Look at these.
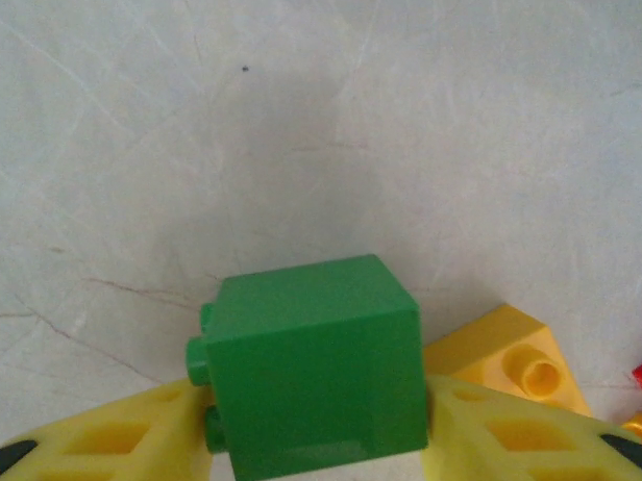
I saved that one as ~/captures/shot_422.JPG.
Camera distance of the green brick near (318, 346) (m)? 0.072 metres.
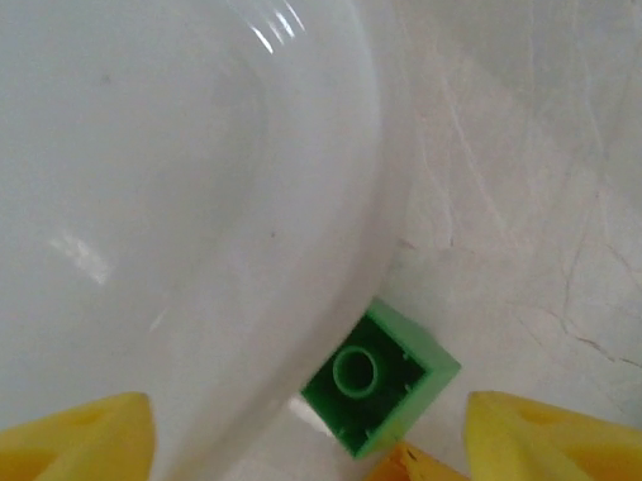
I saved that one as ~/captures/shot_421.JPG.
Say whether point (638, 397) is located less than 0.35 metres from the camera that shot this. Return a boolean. True
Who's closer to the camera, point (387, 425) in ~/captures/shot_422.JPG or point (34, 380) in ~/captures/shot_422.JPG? Point (387, 425) in ~/captures/shot_422.JPG.
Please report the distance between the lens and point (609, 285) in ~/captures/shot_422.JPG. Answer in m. 0.112 metres.
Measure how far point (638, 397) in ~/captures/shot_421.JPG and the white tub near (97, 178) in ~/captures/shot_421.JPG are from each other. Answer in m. 0.184 metres.
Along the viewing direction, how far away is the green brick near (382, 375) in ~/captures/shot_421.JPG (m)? 0.131 metres.
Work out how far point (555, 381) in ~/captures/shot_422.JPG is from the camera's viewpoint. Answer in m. 0.091 metres.
